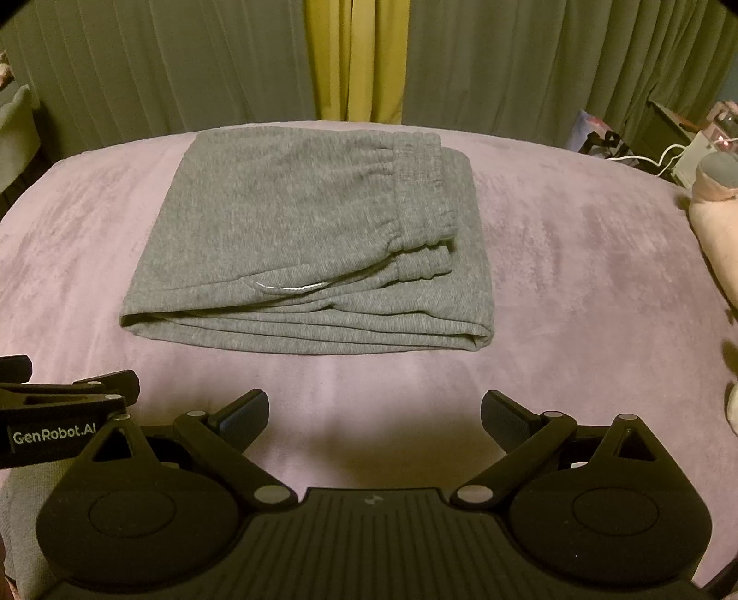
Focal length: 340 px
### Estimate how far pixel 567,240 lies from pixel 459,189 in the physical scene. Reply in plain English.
Pixel 567,240 lies at a distance from pixel 459,189 of about 160 mm.

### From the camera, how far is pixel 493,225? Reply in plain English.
In this image, the depth of pixel 493,225 is roughly 395 mm.

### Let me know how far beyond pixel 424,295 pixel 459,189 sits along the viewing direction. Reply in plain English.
Along the viewing axis, pixel 459,189 lies beyond pixel 424,295 by 77 mm.

